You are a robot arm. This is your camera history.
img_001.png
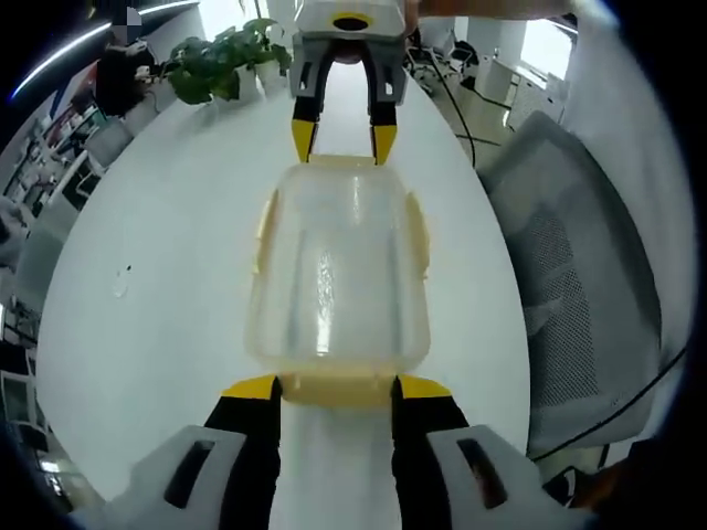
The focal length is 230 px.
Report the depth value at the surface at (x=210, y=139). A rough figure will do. 44 cm
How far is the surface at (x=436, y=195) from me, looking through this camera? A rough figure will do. 31 cm
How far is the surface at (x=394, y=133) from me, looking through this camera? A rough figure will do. 18 cm
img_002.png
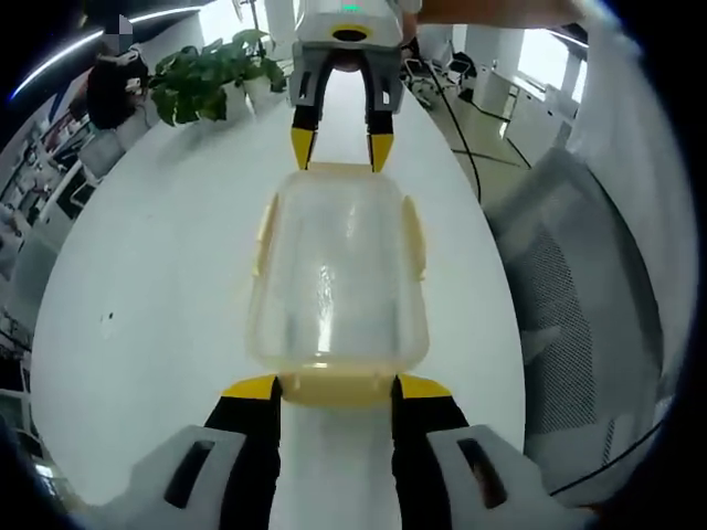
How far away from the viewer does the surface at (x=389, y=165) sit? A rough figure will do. 37 cm
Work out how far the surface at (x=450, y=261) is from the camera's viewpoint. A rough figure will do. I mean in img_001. 26 cm
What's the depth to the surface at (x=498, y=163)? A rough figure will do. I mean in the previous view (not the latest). 30 cm
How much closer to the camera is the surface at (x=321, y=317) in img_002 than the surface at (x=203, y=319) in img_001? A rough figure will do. 4 cm
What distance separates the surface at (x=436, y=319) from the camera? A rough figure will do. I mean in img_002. 24 cm
